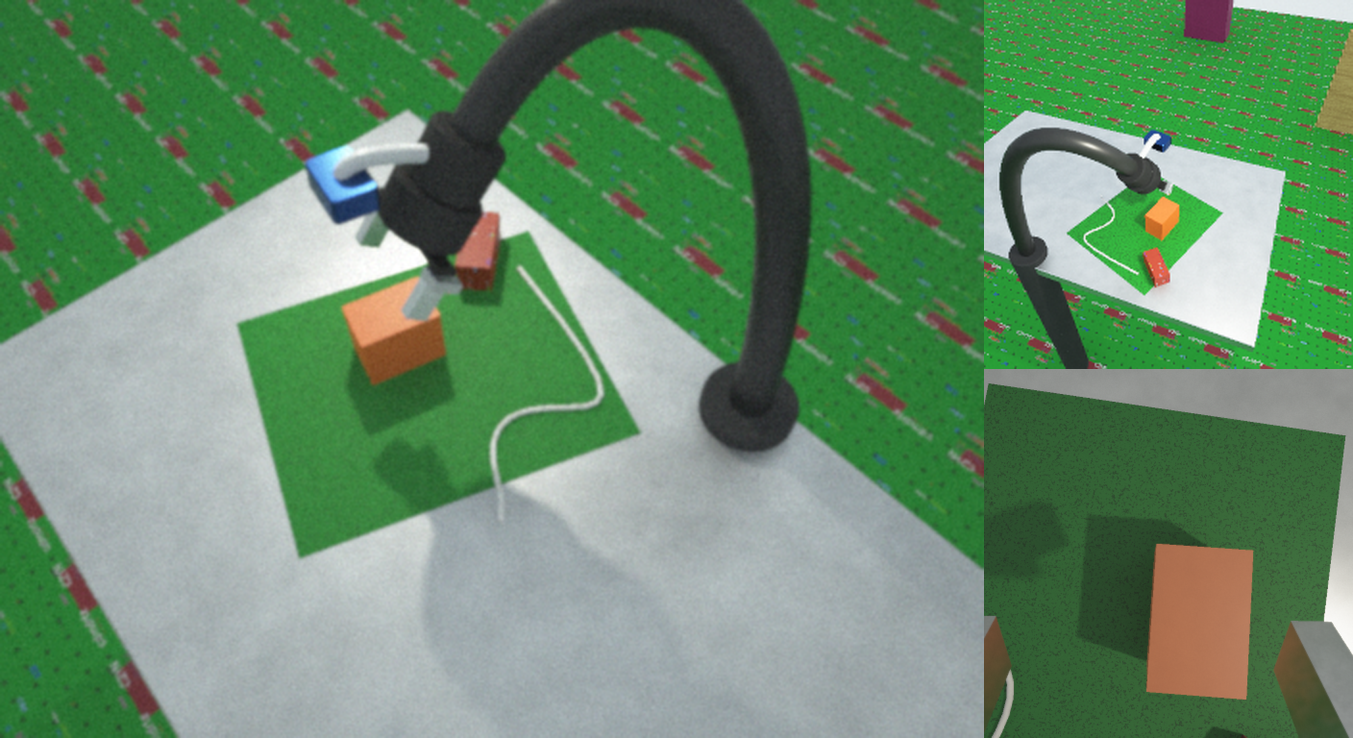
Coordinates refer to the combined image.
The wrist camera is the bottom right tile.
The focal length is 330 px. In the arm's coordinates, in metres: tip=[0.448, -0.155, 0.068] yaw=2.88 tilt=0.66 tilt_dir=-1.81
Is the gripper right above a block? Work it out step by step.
Block: at (1199, 621)
Going straight down, the gripper lands at: (1146, 604)
Gap right in the image ~ 0.029 m
Gap up in the image ~ -0.003 m
Image right, in the arm's axes = (cos(yaw), sin(yaw)) = (cos(2.88), sin(2.88)) = (-0.966, 0.259)
Image up, in the arm's axes = (-sin(yaw), cos(yaw)) = (-0.259, -0.966)
Move = gap right * image right + gap up * image up = 0.029 * (-0.966, 0.259) + (-0.003) * (-0.259, -0.966) = (-0.027, 0.010) m
Goal = tip + move = (0.448, -0.155) + (-0.027, 0.010) = (0.421, -0.145) m
Length of the move = sqrt((-0.027)**2 + 0.010**2) = 0.029 m
Lined up (within 0.02 m)? 0.029 >= 0.02, so no
